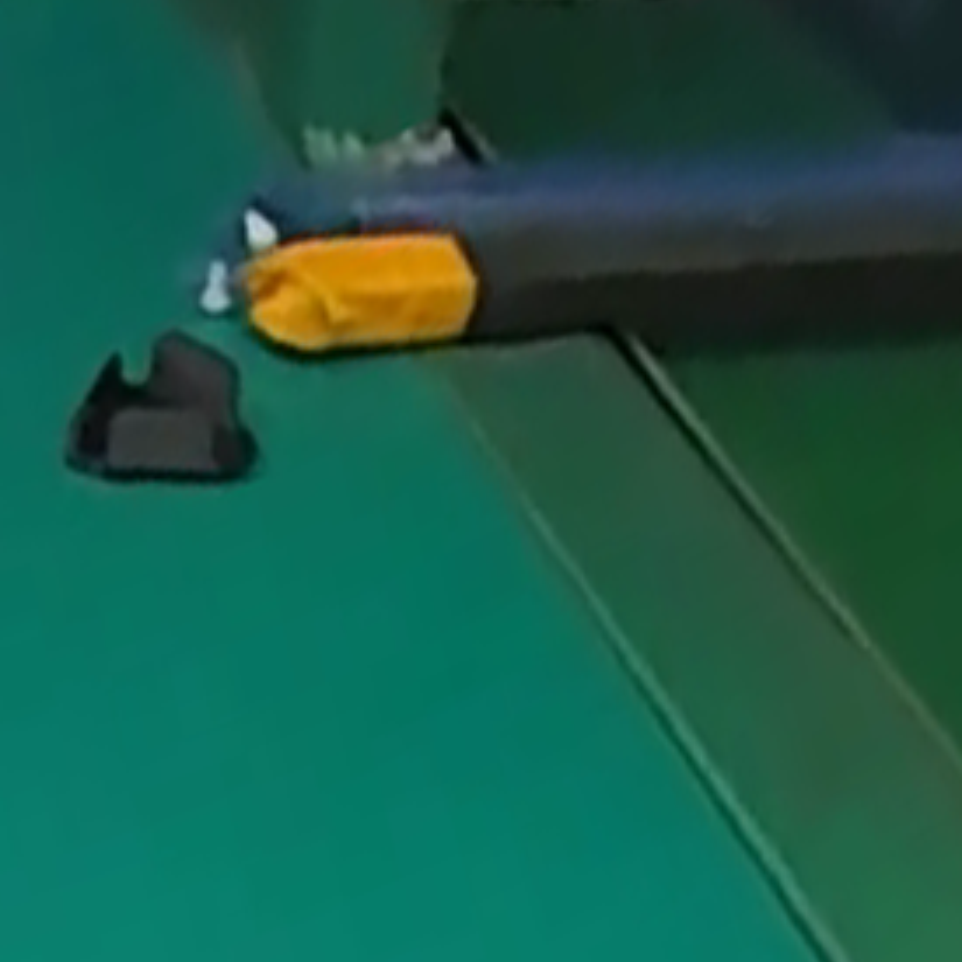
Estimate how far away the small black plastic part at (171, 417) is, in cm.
57.3
